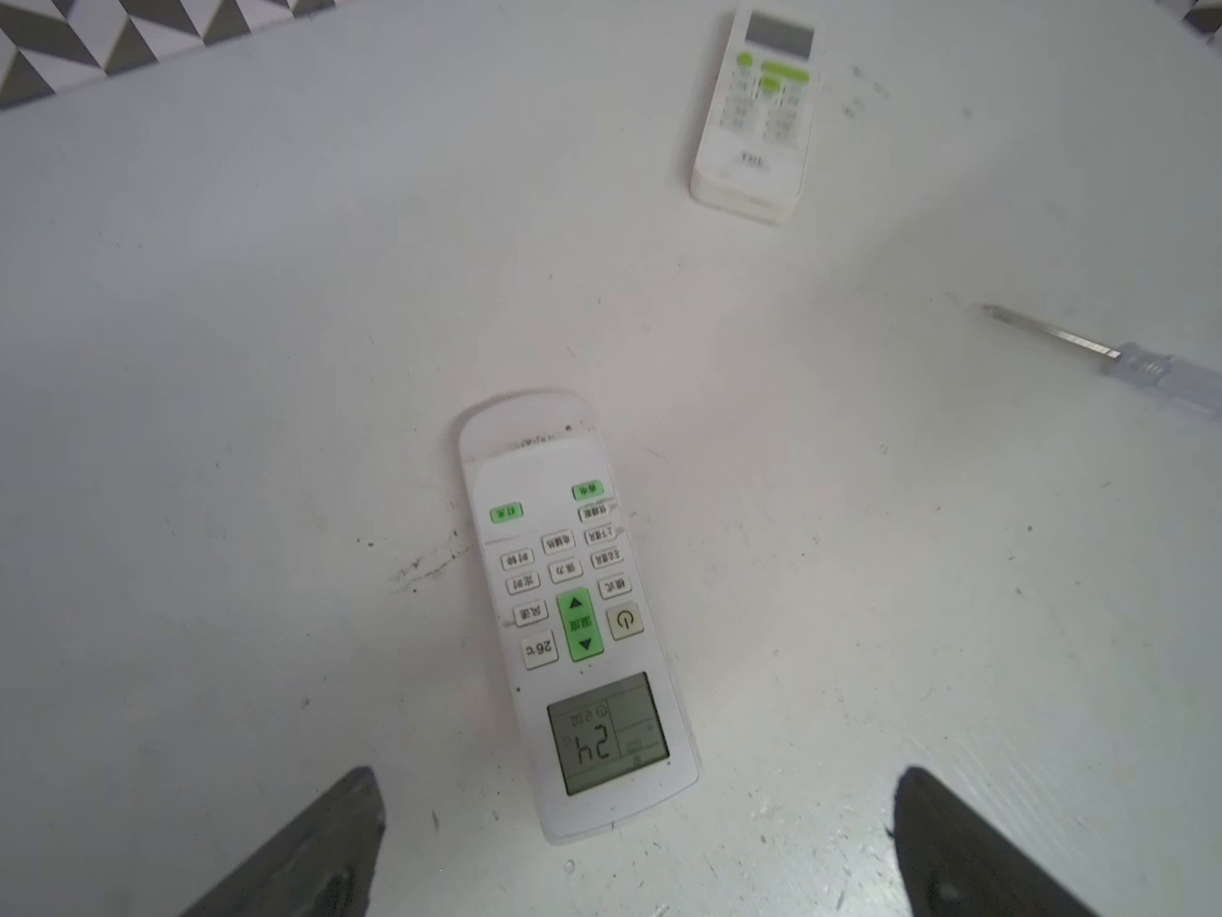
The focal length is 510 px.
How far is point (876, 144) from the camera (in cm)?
30.2
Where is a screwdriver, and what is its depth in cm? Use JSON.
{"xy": [1202, 388], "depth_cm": 27.0}
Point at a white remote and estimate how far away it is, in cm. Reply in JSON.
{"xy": [598, 705], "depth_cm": 17.8}
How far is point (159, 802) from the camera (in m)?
0.168
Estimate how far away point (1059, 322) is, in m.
0.273
